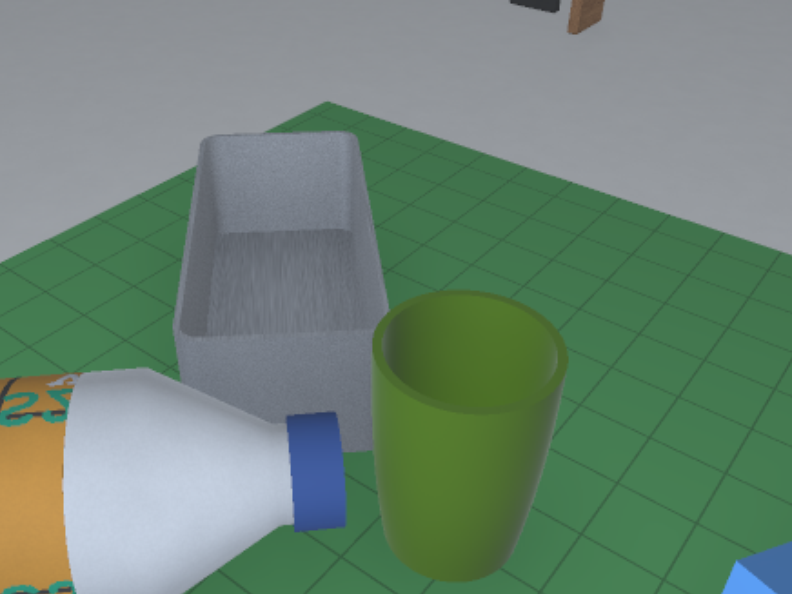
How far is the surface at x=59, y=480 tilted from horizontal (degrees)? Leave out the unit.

36

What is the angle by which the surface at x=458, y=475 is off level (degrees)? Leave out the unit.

88

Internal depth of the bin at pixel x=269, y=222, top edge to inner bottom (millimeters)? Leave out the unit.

46

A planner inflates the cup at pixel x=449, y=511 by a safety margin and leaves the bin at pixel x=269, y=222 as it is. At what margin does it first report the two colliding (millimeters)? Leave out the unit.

13

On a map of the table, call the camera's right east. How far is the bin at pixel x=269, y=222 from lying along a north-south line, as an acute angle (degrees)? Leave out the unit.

8

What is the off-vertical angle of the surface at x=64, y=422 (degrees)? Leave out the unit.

80

